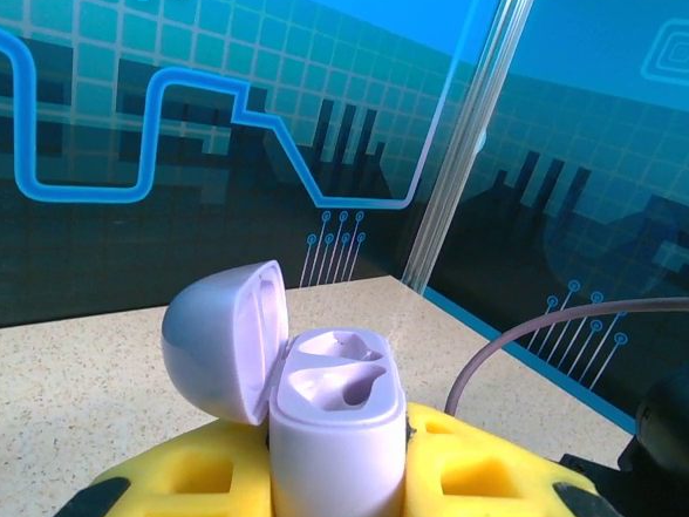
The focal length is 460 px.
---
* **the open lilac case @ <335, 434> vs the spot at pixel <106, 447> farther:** the spot at pixel <106, 447>
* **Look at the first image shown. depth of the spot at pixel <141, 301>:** 57.1 cm
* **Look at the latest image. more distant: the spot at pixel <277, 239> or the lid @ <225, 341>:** the spot at pixel <277, 239>
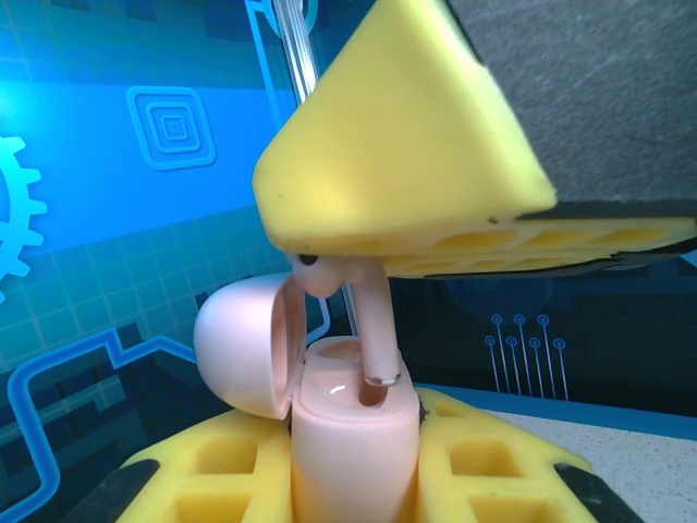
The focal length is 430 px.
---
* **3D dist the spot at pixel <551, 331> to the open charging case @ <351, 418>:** 67.5 cm
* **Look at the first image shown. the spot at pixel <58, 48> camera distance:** 40.7 cm
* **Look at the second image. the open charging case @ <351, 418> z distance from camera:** 5.9 cm
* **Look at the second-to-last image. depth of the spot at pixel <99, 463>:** 36.1 cm
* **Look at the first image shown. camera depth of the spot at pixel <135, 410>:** 42.1 cm
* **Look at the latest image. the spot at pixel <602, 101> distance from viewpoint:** 4.5 cm
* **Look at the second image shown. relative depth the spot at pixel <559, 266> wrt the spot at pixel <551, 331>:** -56.7 cm
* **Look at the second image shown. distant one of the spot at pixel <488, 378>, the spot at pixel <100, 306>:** the spot at pixel <488, 378>
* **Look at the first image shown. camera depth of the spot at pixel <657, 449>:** 16.3 cm
